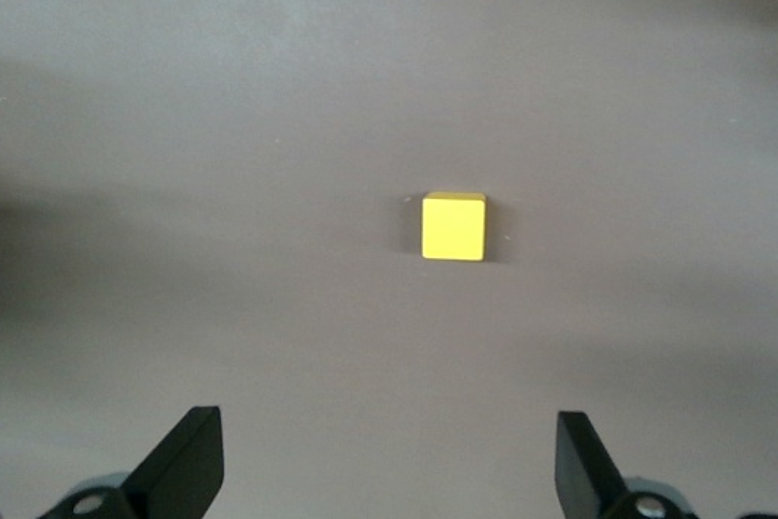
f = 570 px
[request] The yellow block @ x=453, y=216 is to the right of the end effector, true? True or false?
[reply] true
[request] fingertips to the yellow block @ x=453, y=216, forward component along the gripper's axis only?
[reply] around 32.5 centimeters
